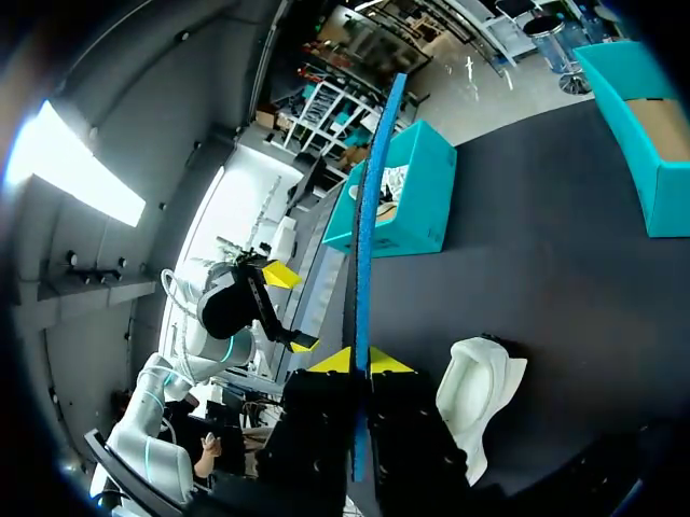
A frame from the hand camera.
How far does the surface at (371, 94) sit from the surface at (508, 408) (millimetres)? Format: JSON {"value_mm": 3604}
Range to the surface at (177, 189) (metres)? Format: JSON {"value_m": 3.331}
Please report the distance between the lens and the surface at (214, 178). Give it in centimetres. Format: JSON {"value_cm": 372.3}
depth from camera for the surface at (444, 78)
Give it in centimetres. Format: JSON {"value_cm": 242.9}
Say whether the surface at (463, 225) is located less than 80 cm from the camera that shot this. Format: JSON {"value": true}
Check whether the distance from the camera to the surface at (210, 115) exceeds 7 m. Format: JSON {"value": false}
